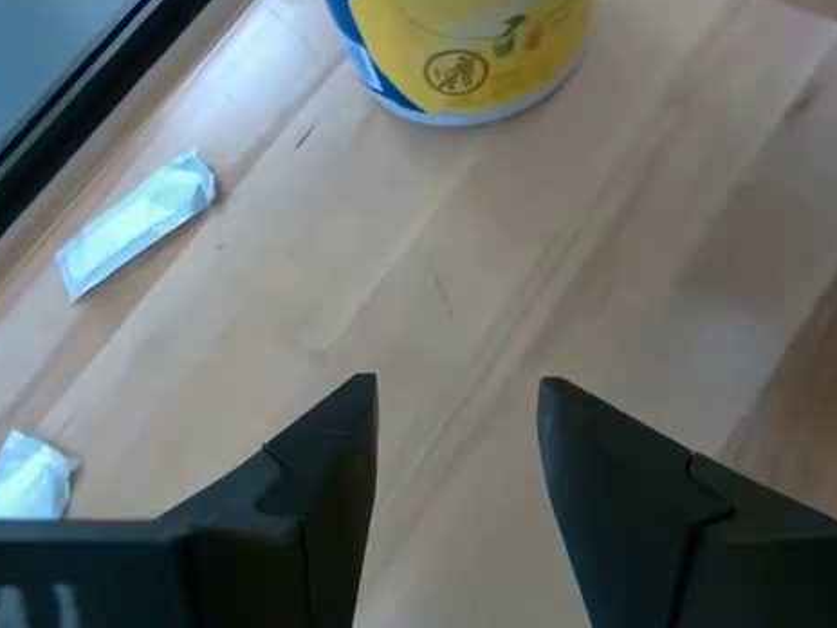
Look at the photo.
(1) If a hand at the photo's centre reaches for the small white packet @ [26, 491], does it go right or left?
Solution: left
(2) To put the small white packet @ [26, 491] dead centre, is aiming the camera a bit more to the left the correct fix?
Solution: yes
